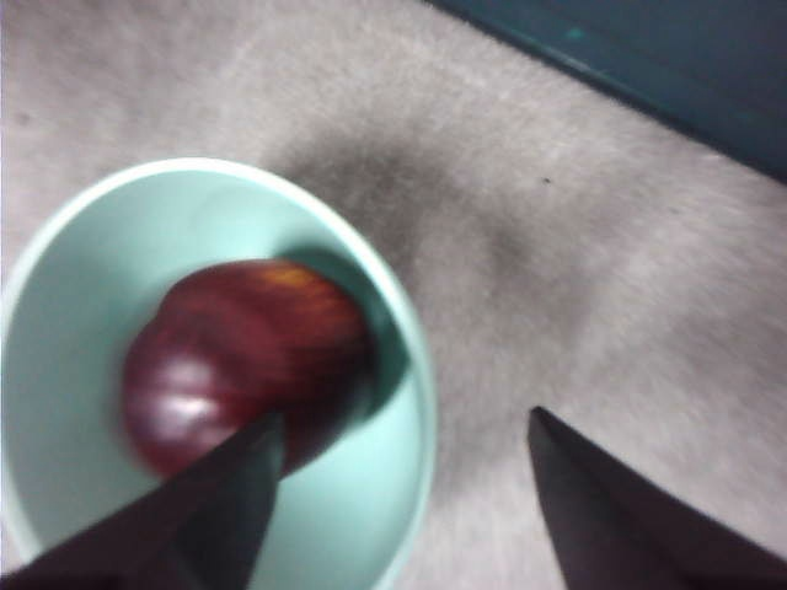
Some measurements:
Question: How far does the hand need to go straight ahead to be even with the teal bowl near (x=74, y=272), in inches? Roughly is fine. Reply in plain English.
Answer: The gripper's remaining advance to be level with the teal bowl near (x=74, y=272) is 1 inch.

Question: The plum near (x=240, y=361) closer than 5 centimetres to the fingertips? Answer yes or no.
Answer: yes

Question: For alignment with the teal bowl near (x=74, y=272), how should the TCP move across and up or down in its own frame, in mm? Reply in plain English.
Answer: The alignment correction needed for the teal bowl near (x=74, y=272) in gripper coordinates is 83 millimetres left and 27 millimetres up.

